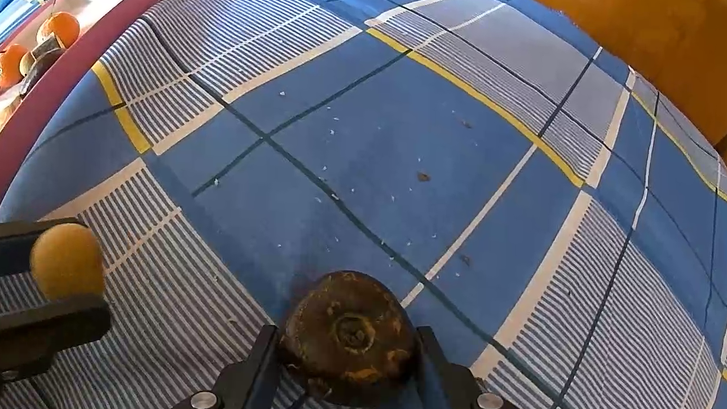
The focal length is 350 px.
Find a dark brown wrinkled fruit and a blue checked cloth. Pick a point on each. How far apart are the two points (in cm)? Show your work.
Dark brown wrinkled fruit: pixel (348, 341), depth ~ 10.0 cm
Blue checked cloth: pixel (335, 96), depth ~ 16.9 cm
Offset across the image ~ 10.5 cm
Depth offset = 16.9 - 10.0 = 6.9 cm
Distance = sqrt(offset across the image**2 + depth offset**2) = sqrt(10.5**2 + 6.9**2) = 12.6 cm
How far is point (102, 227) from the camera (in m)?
0.129
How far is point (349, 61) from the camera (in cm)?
18.1
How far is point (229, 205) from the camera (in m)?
0.139
